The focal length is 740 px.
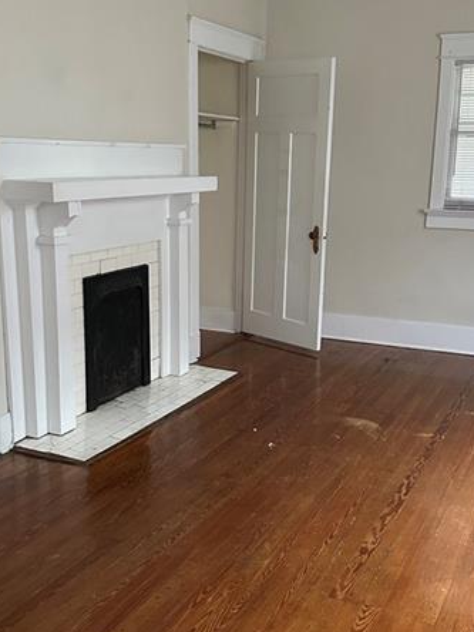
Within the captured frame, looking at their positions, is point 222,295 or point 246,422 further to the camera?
point 222,295

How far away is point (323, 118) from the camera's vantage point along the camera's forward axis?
4.97 meters

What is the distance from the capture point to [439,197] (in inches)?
208

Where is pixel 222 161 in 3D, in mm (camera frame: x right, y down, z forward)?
(-108, -1197, 5749)

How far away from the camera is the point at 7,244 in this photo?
3475 mm

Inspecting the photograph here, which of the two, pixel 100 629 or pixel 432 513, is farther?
pixel 432 513

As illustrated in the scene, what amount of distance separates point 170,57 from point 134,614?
133 inches

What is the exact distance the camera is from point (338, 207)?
5.65 meters

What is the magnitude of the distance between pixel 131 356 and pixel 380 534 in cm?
203

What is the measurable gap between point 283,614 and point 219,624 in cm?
21

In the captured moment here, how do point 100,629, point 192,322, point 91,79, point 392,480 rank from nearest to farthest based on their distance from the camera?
point 100,629 → point 392,480 → point 91,79 → point 192,322

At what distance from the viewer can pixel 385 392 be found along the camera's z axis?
14.9 ft

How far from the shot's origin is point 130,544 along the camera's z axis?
9.02ft

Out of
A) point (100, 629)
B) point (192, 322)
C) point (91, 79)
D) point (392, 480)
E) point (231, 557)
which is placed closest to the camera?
point (100, 629)

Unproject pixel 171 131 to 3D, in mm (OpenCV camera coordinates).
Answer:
(-408, -1153, 4657)

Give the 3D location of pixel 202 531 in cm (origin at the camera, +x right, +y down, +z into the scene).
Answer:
(-13, 84, 284)

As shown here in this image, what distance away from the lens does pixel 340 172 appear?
5607 millimetres

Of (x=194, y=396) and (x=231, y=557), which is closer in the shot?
(x=231, y=557)

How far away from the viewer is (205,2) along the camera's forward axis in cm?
485

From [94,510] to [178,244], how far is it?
202cm

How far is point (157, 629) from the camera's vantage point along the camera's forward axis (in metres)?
2.27

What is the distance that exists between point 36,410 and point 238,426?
104cm

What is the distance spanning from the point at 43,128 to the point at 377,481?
2.30 m
